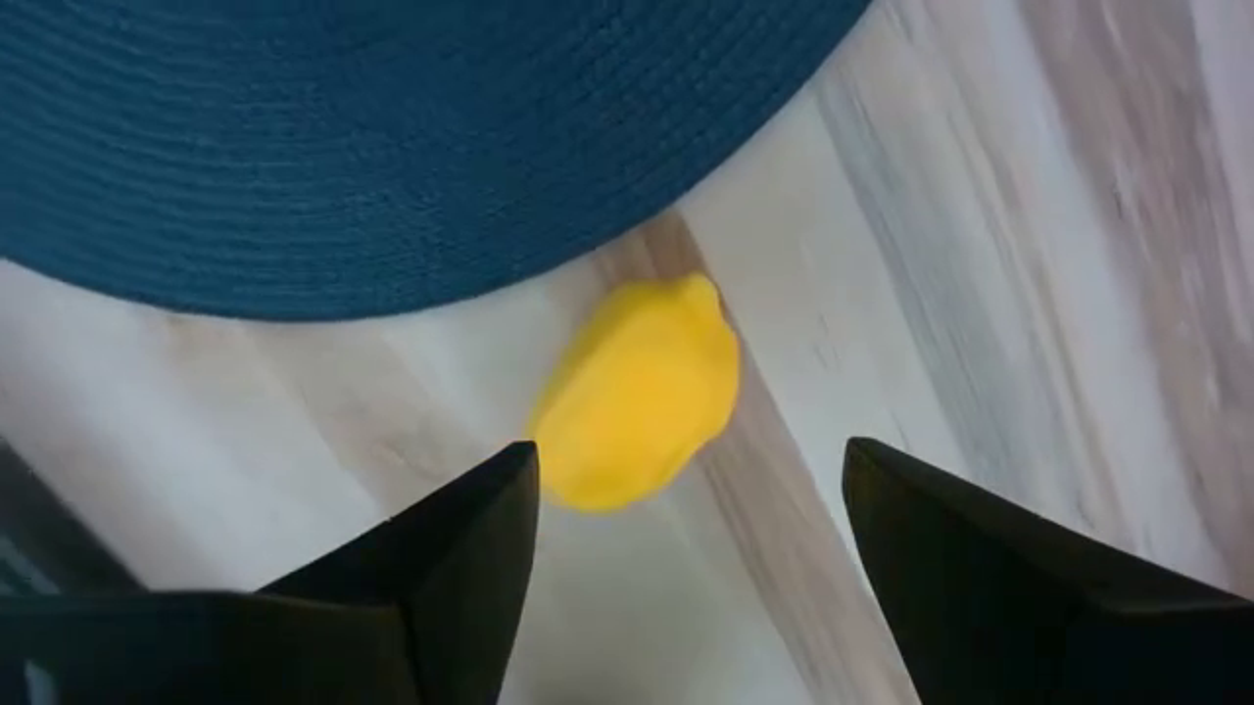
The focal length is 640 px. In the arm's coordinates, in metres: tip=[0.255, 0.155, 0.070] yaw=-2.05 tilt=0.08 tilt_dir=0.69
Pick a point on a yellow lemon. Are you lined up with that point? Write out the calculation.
Yellow lemon: pixel (641, 398)
Where the gripper would land: (690, 390)
Gap right in the picture ≈ -0.011 m
Gap up in the picture ≈ -0.001 m
Picture right, in the arm's axes = (cos(yaw), sin(yaw)) = (cos(-2.05), sin(-2.05)) = (-0.461, -0.887)
Picture up, in the arm's axes = (-sin(yaw), cos(yaw)) = (0.887, -0.461)
Move = gap right × picture right + gap up × picture up = -0.011 × (-0.461, -0.887) + (-0.001) × (0.887, -0.461) = (0.004, 0.010) m
New position = tip + move = (0.255, 0.155) + (0.004, 0.010) = (0.259, 0.165) m
Length of the move = √(0.004² + 0.010²) = 0.011 m
Lined up (within 0.02 m)? 0.011 < 0.02, so yes
